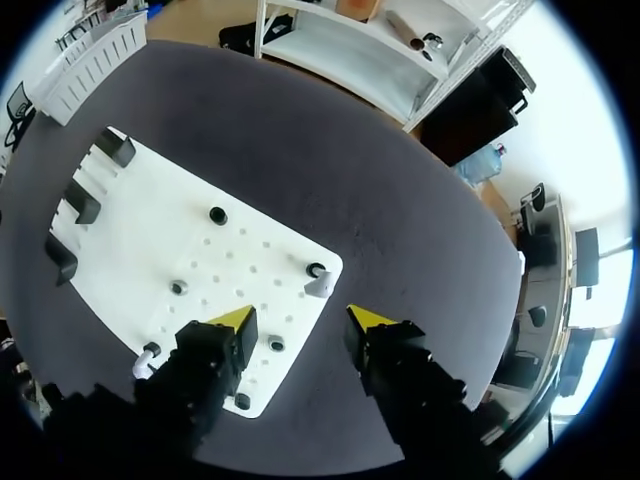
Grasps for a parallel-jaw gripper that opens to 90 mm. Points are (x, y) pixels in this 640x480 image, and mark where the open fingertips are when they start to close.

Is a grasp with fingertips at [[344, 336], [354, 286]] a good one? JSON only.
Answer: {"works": false, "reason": "misses"}

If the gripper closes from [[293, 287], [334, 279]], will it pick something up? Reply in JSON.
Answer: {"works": true}

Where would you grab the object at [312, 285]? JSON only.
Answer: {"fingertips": [[309, 310], [319, 256]]}

